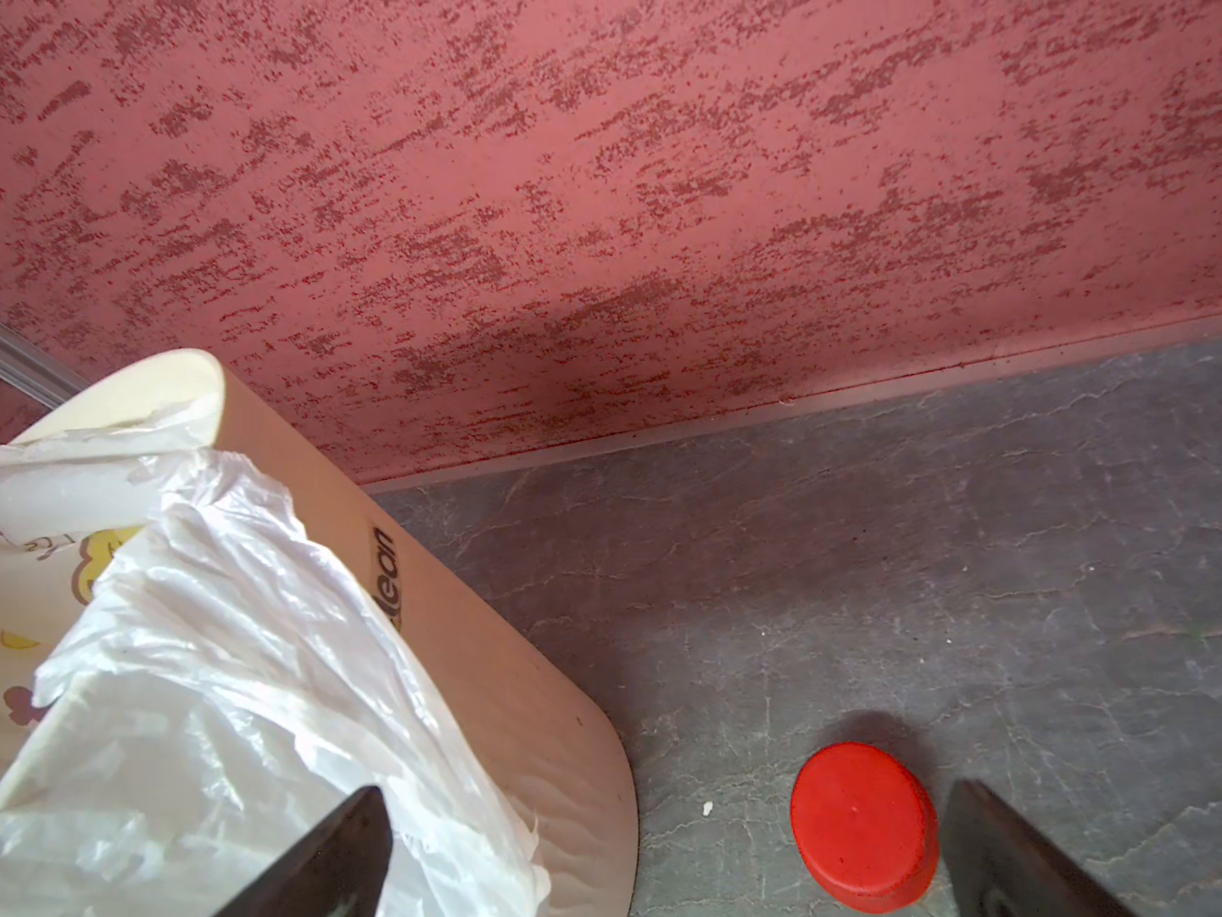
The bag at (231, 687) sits 11.3 centimeters from the camera.
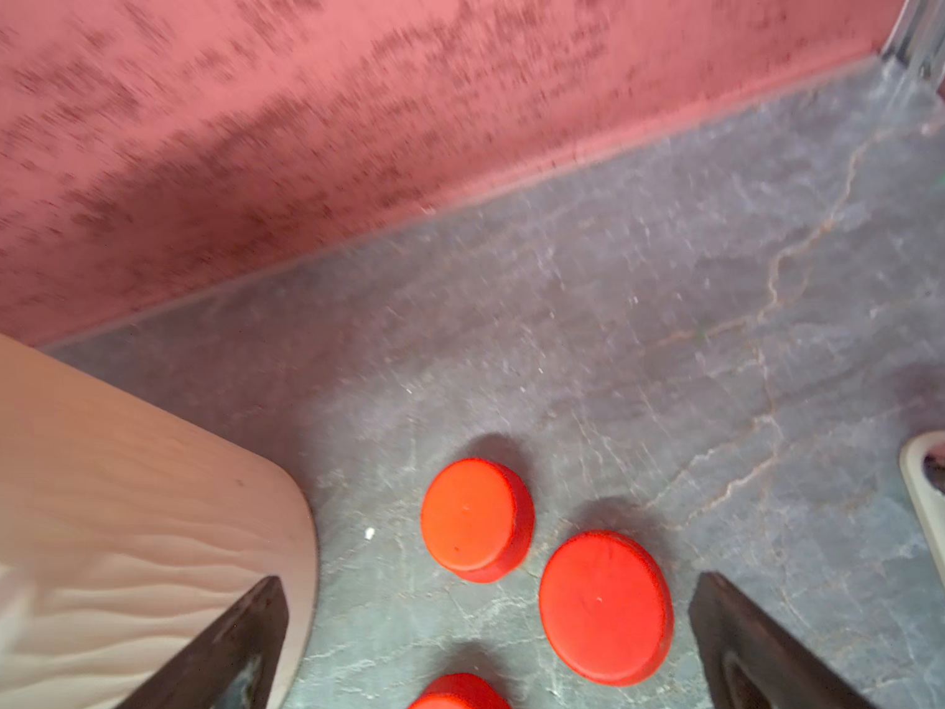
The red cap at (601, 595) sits 21.8 centimeters from the camera.
